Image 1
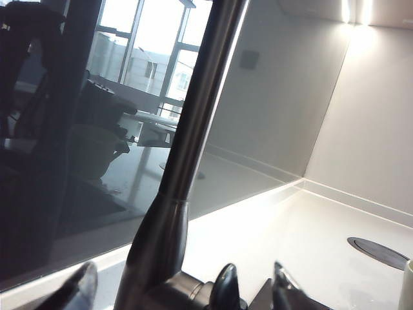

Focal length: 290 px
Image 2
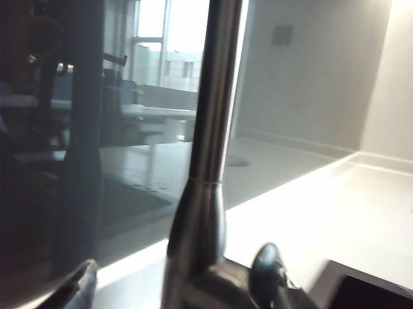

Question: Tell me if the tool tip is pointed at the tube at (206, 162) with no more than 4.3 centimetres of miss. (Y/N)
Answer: Y

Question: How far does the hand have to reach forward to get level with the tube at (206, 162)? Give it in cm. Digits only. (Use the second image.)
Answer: 10.1

